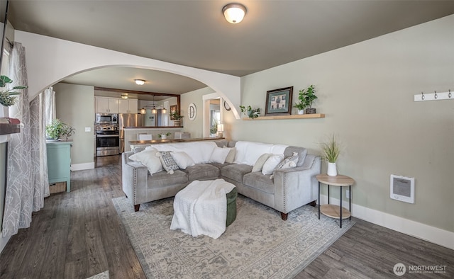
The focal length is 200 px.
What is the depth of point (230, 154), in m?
4.191
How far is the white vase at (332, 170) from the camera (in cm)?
277.7
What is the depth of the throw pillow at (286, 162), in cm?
303.3
